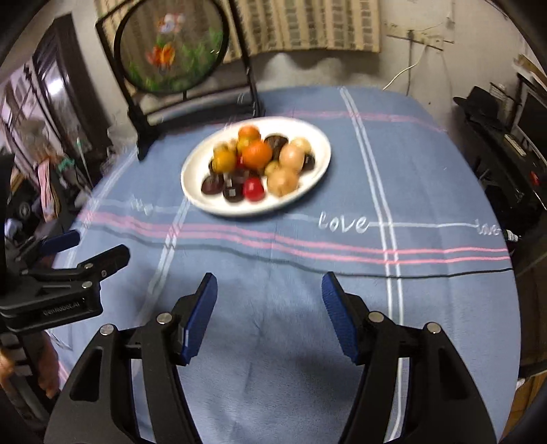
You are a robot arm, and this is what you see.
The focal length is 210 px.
Prompt: Which one's nearer, the round white plate at <318, 164> or the point at <228, 210>?
Response: point at <228, 210>

Prompt: Estimate the depth separation of the point at <434, 107> relative to the point at <357, 98>. In millimeters, please.
Response: 350

Prompt: Depth to the round orange fruit at <257, 154>, please. In millimeters, please.
Response: 295

Prompt: how far is it the point at <121, 73> to the round orange fruit at <257, 154>
In millimeters, please.
Response: 462

Prompt: How much distance separates the camera from the point at <254, 245>? In millimeters, please.
Response: 271

Prompt: What distance separates the point at <121, 73> from the camera? In millimeters, please.
Response: 329

